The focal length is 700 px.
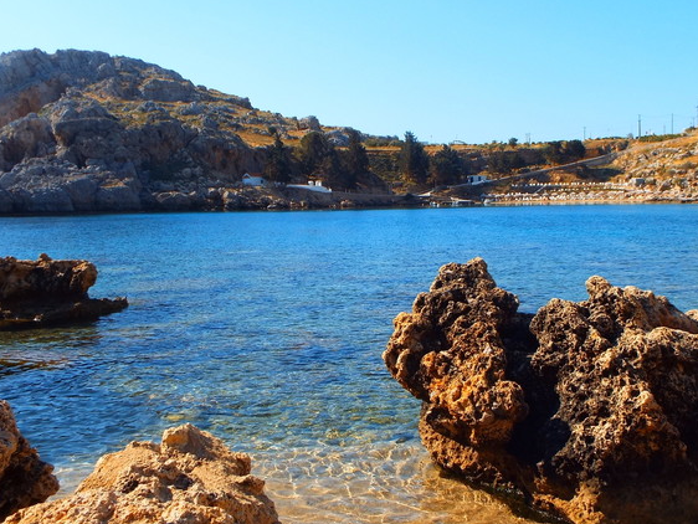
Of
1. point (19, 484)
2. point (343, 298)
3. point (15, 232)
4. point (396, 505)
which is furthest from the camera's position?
point (15, 232)

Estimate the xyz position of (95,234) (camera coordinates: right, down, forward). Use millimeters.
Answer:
(-20792, -2243, 58873)

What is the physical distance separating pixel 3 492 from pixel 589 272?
26121 millimetres

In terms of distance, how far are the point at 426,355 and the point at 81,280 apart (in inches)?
604

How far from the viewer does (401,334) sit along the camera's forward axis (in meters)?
8.69

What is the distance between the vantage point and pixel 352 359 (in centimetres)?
1405

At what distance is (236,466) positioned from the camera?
462 centimetres

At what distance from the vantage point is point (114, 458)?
441 cm

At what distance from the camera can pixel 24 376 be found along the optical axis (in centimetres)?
1420

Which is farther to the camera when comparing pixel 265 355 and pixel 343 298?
pixel 343 298

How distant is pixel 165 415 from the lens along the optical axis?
36.4 ft

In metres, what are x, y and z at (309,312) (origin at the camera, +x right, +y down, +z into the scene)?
(-1.12, 1.48, 20.39)

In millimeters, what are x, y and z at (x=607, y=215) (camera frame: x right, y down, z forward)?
(29570, -5283, 78125)

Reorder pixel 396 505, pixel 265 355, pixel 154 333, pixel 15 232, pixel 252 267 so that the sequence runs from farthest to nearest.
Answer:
pixel 15 232 > pixel 252 267 > pixel 154 333 > pixel 265 355 > pixel 396 505

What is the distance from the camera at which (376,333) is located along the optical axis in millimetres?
16637

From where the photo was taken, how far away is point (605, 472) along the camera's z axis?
6.41 metres

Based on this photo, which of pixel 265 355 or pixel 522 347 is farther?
pixel 265 355

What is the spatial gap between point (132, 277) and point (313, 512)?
991 inches

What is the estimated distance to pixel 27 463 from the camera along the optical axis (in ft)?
15.1

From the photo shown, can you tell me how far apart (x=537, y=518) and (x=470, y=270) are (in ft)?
11.0

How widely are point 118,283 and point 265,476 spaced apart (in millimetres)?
22181

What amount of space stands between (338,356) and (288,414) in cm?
370

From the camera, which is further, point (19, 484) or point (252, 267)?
point (252, 267)
